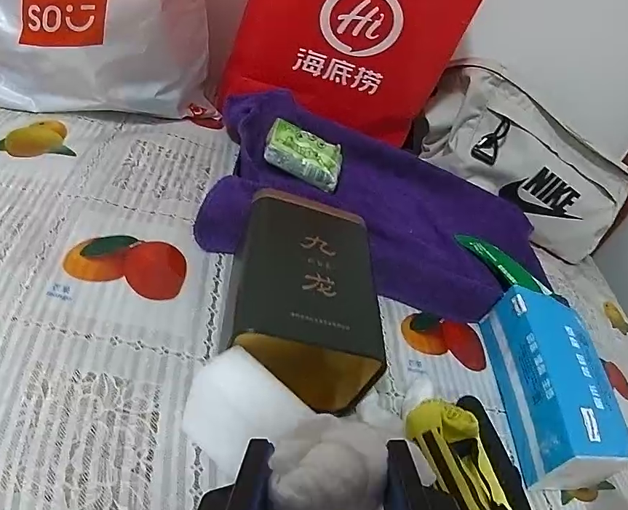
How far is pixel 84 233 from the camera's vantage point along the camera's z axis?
0.928ft

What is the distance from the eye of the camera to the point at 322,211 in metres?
0.29

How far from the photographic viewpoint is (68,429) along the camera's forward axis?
185mm

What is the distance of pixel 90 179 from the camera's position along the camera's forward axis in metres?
0.33

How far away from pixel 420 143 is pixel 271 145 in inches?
10.13

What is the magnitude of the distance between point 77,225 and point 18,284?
0.07 m

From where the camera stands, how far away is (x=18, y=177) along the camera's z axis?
0.30 meters

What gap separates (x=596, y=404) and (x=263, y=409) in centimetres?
24.4

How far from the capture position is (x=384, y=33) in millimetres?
434

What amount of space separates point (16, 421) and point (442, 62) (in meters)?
0.51

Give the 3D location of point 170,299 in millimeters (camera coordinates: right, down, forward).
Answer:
(-90, 26, 270)

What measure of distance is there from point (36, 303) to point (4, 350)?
38 mm

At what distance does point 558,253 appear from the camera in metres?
0.58

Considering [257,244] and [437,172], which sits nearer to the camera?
[257,244]

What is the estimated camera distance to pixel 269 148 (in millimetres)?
392

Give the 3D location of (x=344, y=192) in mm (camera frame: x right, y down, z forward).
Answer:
(30, -62, 439)

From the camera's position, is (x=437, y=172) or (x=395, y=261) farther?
(x=437, y=172)

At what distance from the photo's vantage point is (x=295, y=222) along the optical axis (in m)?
0.27

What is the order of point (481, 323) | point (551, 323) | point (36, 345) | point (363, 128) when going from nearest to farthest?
point (36, 345), point (551, 323), point (481, 323), point (363, 128)

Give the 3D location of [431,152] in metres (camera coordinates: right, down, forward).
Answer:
(0.149, -0.137, 0.560)

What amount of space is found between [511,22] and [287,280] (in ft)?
1.83

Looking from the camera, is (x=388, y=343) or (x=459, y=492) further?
(x=388, y=343)

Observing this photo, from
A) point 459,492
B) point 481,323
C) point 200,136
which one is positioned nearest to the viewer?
point 459,492
